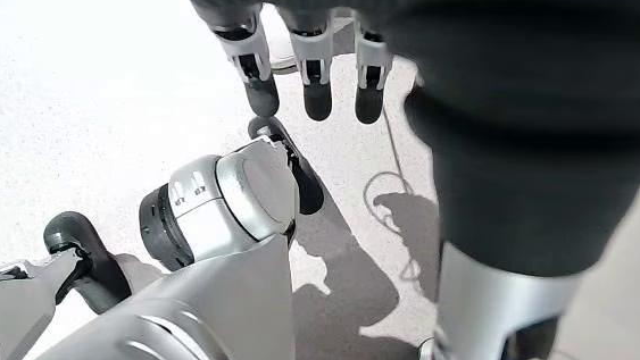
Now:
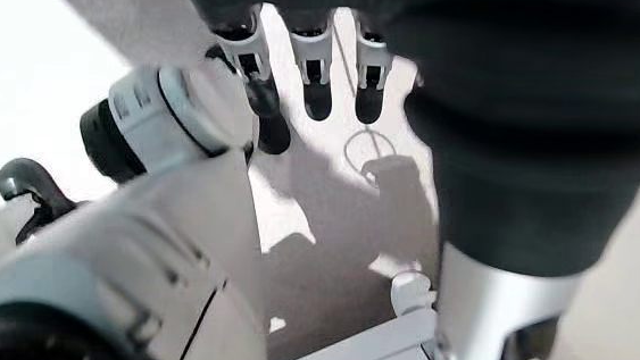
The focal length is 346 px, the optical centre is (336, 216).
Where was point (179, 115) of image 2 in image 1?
[230, 203]
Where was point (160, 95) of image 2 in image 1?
[215, 184]
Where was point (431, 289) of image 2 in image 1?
hidden
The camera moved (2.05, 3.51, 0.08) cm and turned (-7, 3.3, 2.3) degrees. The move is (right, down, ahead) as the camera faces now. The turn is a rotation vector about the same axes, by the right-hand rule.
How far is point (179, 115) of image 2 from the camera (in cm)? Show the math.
Same point in image 1: (230, 203)
Lens distortion: small
Corrected for the turn = (230, 203) rotated by (7, -3.3, -2.3) degrees = (205, 164)
Shift in y = 164 − 115 = 49 px
Pixels from centre = 164 − 216 = -52 px
Depth = (focal length × move down − pixels from centre × move ahead) ÷ shift = (346 × 3.51 − (-52) × 0.08) ÷ 49 = (1214.46 − (-4.16)) ÷ 49 = 1218.62 ÷ 49 = 24.9 cm
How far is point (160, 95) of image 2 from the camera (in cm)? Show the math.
Same point in image 1: (215, 184)
Lens distortion: small
Corrected for the turn = (215, 184) rotated by (7, -3.3, -2.3) degrees = (188, 145)
Shift in y = 145 − 95 = 50 px
Pixels from centre = 145 − 216 = -71 px
Depth = (focal length × move down − pixels from centre × move ahead) ÷ shift = (346 × 3.51 − (-71) × 0.08) ÷ 50 = (1214.46 − (-5.68)) ÷ 50 = 1220.14 ÷ 50 = 24.4 cm
